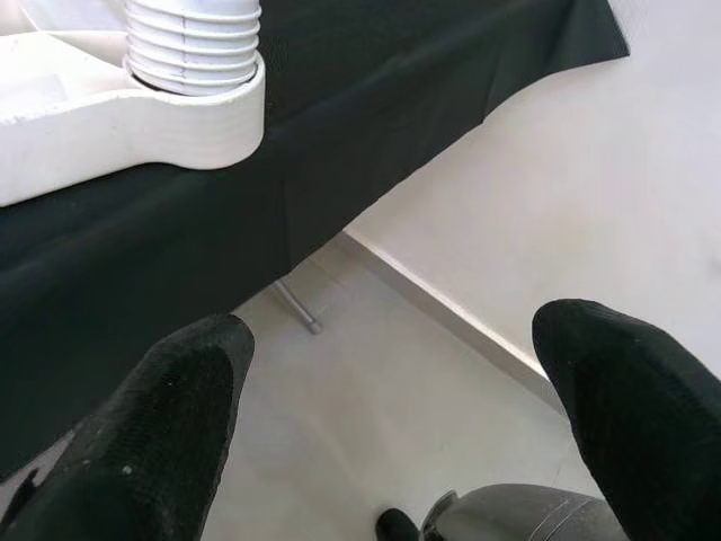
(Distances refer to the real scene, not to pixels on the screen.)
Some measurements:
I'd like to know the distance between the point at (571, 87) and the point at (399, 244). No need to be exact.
45 cm.

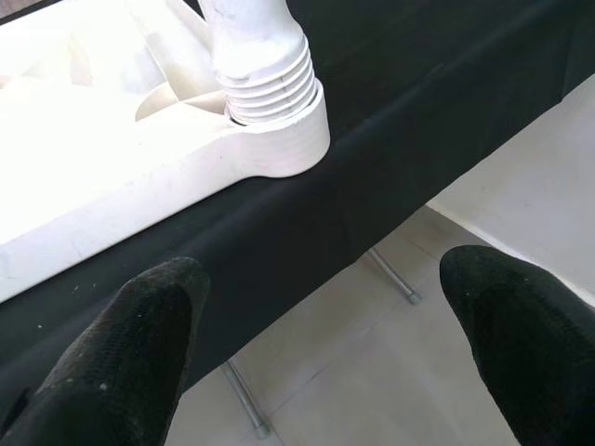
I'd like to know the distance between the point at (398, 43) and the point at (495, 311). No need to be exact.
30 cm.

